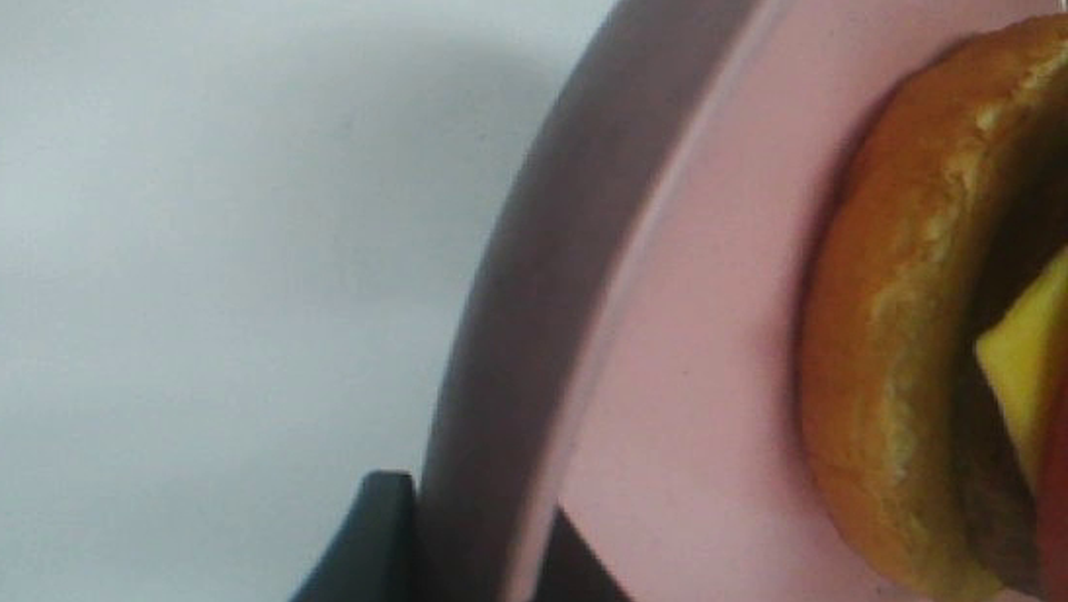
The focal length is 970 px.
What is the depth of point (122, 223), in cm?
25.3
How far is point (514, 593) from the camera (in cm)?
8.7
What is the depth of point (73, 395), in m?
0.258
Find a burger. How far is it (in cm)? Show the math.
Position in the image: (912, 364)
Endpoints: (932, 65), (932, 599)
Size in the image = 599 - 65 = 534 px
Actual size ≈ 8.7 cm
Depth = focal length × actual size / size in the image = 970 × 8.7 / 534 = 15.8 cm
